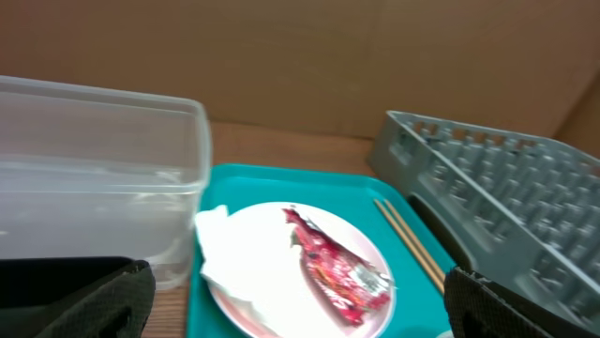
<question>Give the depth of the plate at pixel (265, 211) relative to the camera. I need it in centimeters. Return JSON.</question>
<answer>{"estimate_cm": 35.9}</answer>
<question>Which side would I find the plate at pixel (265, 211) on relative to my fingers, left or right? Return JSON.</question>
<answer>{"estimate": "left"}</answer>
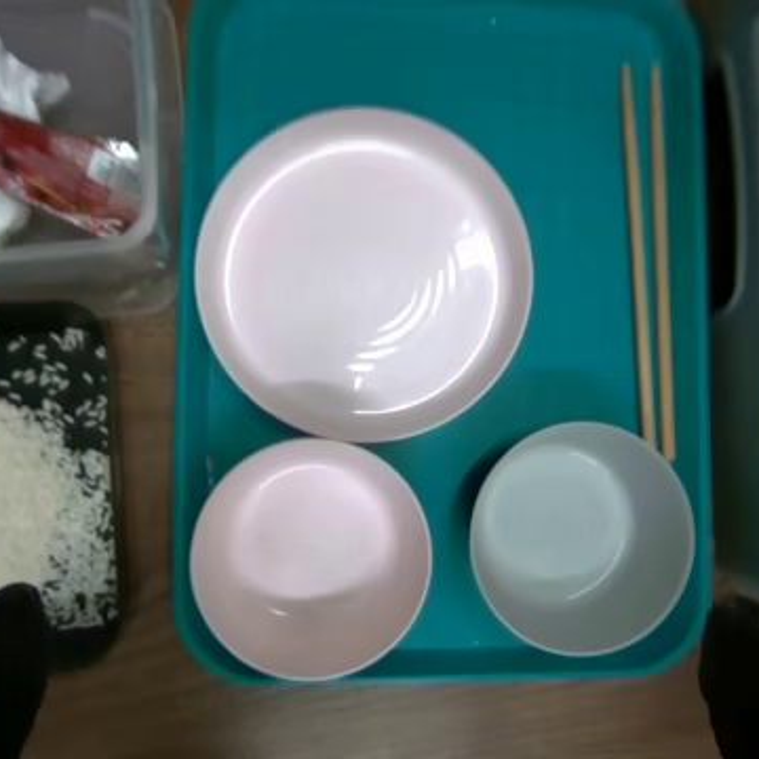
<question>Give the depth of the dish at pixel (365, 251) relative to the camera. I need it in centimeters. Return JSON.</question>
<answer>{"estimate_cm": 39.3}</answer>
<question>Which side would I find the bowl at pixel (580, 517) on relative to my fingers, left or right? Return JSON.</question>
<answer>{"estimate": "right"}</answer>
